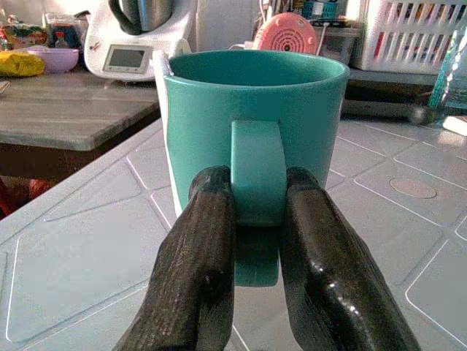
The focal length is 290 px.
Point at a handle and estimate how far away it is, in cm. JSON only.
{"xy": [132, 28], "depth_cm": 77.7}
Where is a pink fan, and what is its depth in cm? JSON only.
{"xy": [287, 32], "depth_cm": 59.2}
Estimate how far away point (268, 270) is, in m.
0.089
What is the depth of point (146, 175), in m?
0.327
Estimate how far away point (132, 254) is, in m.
0.212
